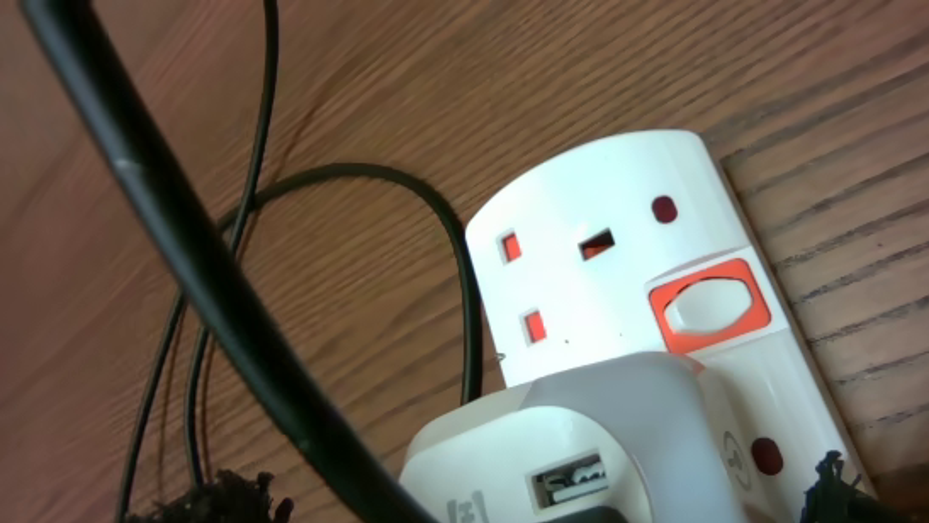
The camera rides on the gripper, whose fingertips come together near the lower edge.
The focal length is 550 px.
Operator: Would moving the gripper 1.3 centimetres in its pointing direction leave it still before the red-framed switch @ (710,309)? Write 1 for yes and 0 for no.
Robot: 1
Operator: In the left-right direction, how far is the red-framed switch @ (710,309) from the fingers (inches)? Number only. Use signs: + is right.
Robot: +1.4
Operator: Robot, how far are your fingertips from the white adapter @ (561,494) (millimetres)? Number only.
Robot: 9
